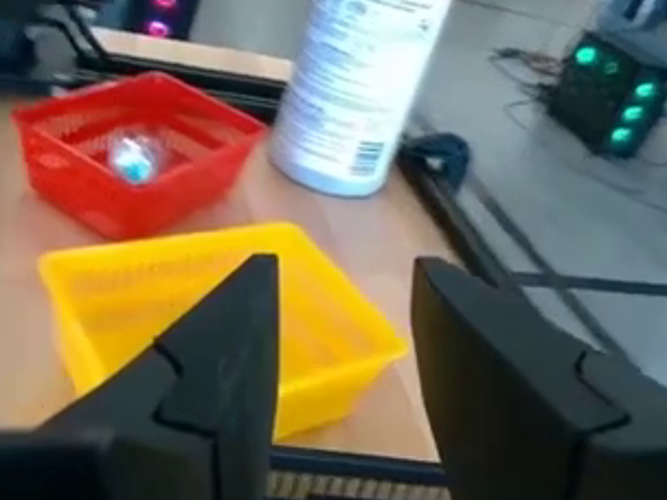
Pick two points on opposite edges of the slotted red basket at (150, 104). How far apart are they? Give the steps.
Physical size ≈ 16.9 cm
Opposite edges: (32, 182), (262, 125)
Size in the image = √((262 - 32)² + (182 - 125)²) = 237 px
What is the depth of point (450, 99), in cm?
362.7
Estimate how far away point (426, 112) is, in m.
3.375
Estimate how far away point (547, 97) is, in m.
3.925
